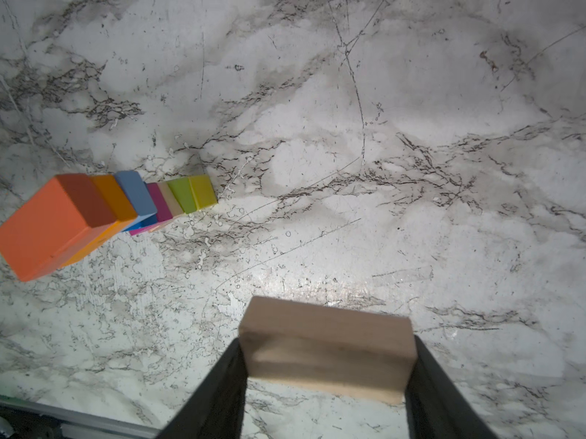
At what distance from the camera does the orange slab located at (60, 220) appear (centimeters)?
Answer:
12.4 centimeters
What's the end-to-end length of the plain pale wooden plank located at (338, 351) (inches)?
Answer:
2.3 inches
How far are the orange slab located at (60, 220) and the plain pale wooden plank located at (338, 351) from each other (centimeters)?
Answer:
15.1 centimeters
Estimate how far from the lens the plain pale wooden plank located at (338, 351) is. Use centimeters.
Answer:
8.0 centimeters
